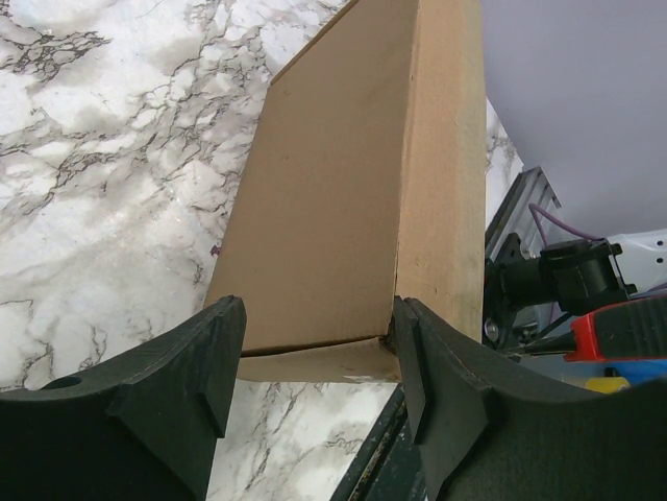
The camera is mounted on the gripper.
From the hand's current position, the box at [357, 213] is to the right.
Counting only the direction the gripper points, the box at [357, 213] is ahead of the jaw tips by 5.4 cm.
